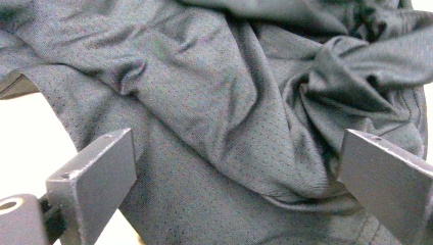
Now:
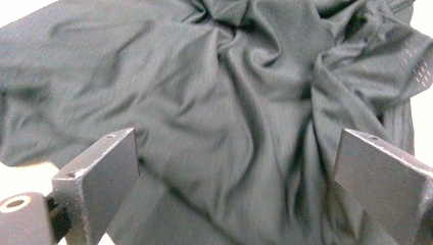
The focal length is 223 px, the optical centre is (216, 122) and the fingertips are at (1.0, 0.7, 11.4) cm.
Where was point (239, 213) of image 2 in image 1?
[238, 152]
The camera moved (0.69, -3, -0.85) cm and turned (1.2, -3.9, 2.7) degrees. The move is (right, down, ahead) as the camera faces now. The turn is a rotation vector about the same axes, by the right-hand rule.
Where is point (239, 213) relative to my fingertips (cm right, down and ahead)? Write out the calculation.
Match in image 1: (238, 152)
Lens distortion: small
Corrected for the turn = (238, 152) rotated by (-1.2, 3.9, -2.7) degrees = (255, 156)
Shift in y = 156 − 213 = -57 px
Pixels from centre = 156 − 122 = 34 px
Depth = (focal length × move down − pixels from centre × move ahead) / shift = (223 × (-3) − 34 × (-0.85)) / (-57) = (-669 − (-28.9)) / (-57) = -640.1 / (-57) = 11.2 cm
Right of the camera = (x − centre x) × depth / focal length = (239 − 216) × 11.2 / 223 = 1.2 cm
Down from the camera = (y − centre y) × depth / focal length = (213 − 122) × 11.2 / 223 = 4.6 cm
Offset = (right, down, depth) − fingertips = (1.2, 4.6, 11.2) − (1.0, 0.7, 11.4) = (0.2, 3.9, -0.2) cm
Between the fingers? no
